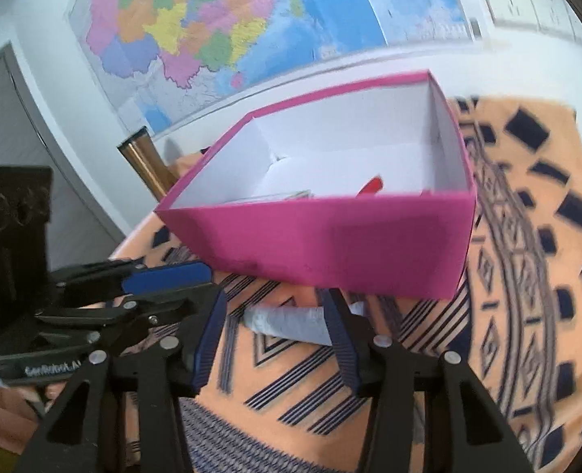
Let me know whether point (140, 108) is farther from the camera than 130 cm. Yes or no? no
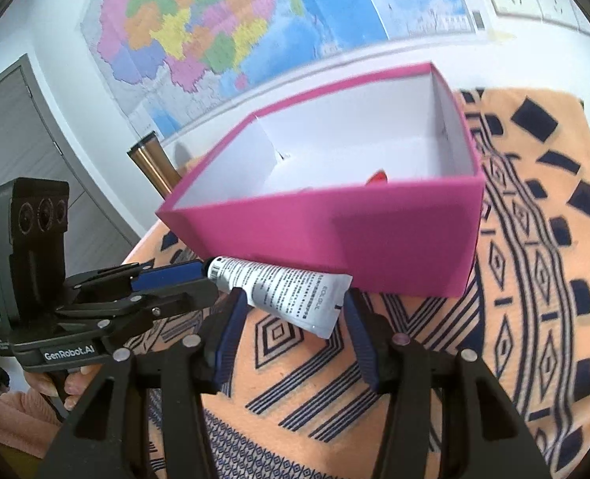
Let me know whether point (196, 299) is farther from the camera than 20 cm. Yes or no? no
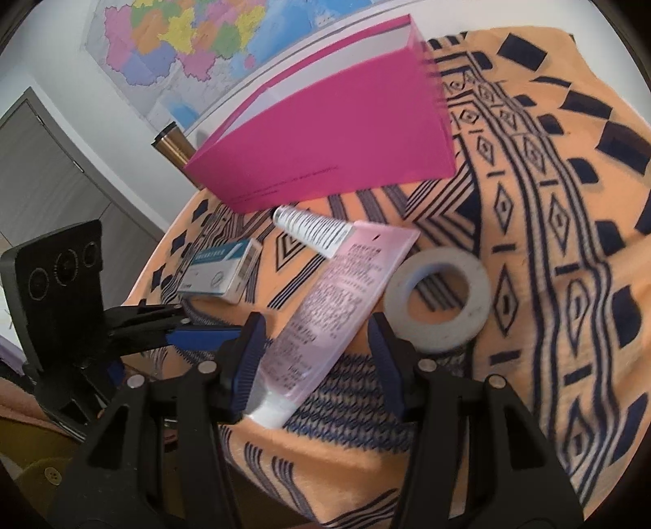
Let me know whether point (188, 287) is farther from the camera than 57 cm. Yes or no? no
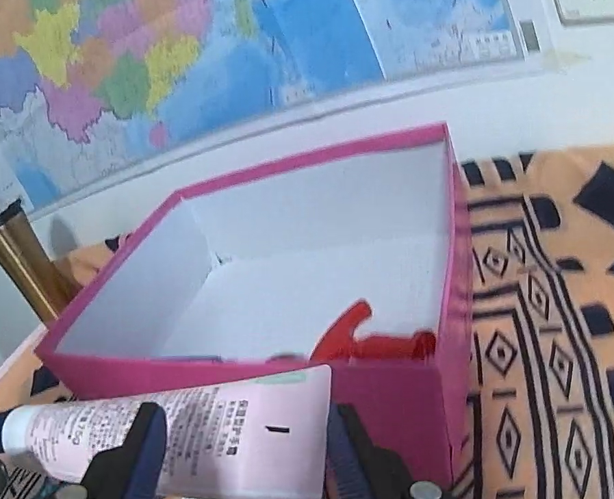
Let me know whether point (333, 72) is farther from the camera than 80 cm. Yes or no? no
